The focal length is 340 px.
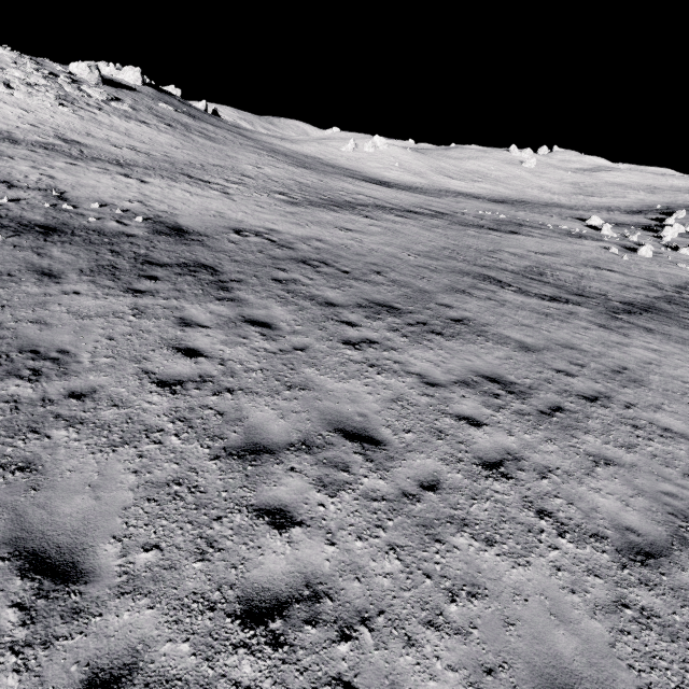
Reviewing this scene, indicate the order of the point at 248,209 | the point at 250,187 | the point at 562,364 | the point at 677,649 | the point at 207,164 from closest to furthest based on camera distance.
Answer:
the point at 677,649
the point at 562,364
the point at 248,209
the point at 250,187
the point at 207,164

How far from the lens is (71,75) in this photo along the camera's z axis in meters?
40.6

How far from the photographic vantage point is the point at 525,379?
845 cm

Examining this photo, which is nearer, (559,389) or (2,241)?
(559,389)

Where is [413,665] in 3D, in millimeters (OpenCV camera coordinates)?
(684, 3165, 3393)

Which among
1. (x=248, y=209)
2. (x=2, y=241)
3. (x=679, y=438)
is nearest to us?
(x=679, y=438)

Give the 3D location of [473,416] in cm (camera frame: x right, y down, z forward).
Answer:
(257, 143, 689)

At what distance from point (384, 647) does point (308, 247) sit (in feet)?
45.3

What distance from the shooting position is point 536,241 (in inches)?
1005

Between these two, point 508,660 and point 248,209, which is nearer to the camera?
point 508,660

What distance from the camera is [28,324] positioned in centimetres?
705

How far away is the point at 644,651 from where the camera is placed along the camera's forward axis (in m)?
3.83

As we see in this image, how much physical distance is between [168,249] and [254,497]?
10395 mm

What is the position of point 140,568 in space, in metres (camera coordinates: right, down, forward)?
(-2.20, 2.42, 3.71)

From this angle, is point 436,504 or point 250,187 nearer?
point 436,504

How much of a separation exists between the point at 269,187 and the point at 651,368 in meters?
24.9

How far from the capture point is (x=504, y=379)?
8.28 m

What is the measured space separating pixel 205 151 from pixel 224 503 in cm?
3840

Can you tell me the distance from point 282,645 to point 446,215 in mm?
30819

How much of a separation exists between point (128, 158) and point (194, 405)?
27252 millimetres

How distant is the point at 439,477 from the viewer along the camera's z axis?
544cm

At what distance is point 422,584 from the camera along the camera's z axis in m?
4.05

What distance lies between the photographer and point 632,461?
6527 millimetres
